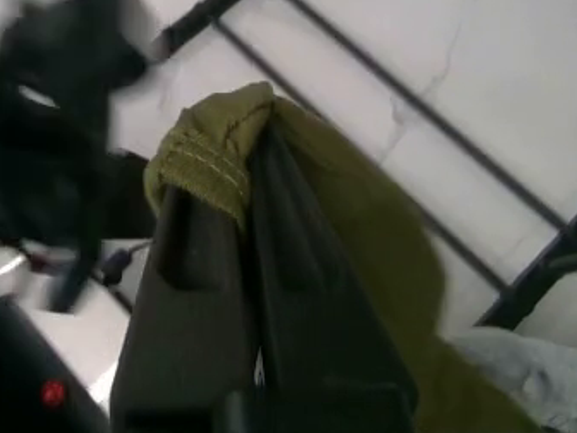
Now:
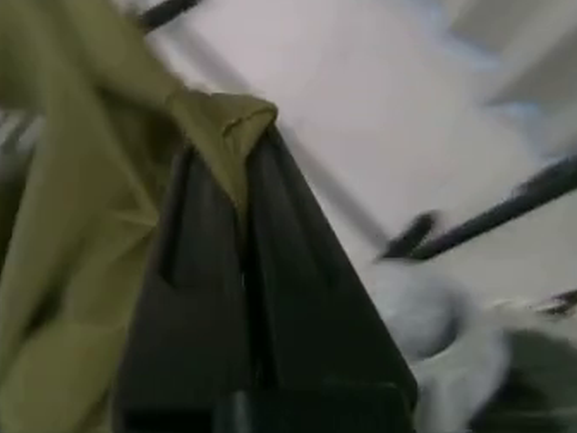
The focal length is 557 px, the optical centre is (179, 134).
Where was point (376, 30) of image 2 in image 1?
out of view
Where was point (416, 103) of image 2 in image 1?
out of view
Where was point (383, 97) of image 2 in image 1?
[545, 34]
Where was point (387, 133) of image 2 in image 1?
[553, 80]
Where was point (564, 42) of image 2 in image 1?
out of view
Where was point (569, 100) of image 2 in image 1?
out of view
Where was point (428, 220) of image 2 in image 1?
out of view
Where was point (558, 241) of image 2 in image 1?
out of view
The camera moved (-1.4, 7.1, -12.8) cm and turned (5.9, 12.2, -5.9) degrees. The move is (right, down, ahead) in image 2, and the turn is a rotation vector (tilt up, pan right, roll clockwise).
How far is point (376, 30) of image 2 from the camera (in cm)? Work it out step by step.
Same point in image 1: out of view, so can't triangulate
Depth ≈ 134.6 cm
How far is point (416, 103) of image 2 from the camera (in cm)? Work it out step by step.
Same point in image 1: out of view, so can't triangulate
Depth ≈ 126.0 cm
